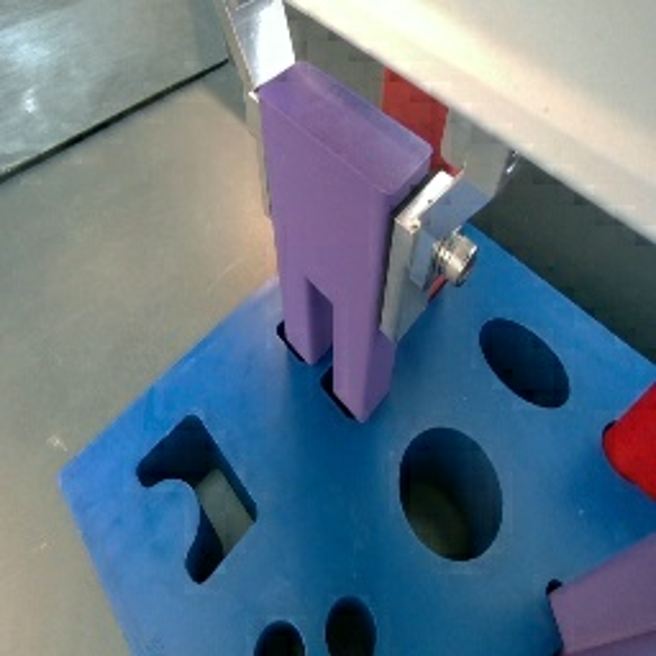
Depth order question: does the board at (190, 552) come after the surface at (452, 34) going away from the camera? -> yes
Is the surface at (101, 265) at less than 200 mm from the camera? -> no
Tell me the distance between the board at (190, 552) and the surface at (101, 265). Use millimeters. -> 205 mm
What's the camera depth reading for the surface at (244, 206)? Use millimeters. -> 325 mm
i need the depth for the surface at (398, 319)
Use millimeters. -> 126 mm
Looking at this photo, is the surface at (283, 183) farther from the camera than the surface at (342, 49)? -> no
